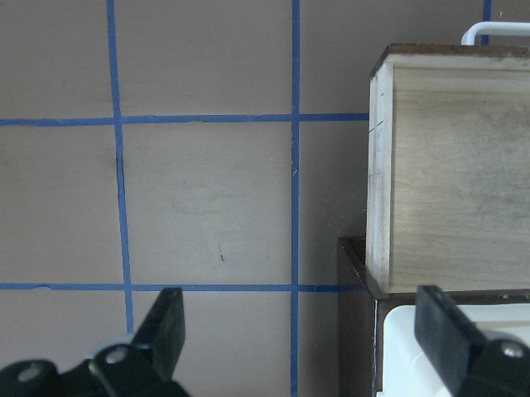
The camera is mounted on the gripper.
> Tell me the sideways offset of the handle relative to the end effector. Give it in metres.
0.184 m to the right or so.
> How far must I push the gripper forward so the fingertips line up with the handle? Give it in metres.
0.248 m or so.
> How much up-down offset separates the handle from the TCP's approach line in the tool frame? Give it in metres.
That's 0.153 m up, gripper frame.
